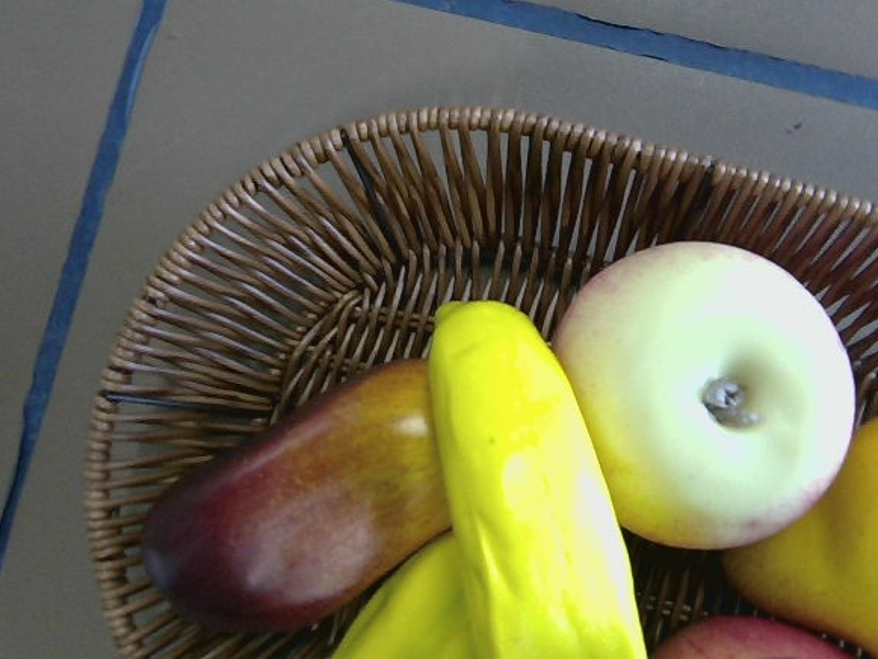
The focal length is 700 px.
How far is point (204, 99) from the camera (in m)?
0.27
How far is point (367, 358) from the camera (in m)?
0.24
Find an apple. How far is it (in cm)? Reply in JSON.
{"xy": [700, 387], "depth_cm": 16.2}
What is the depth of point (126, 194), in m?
0.27
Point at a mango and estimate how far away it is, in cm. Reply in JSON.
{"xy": [292, 516], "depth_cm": 18.8}
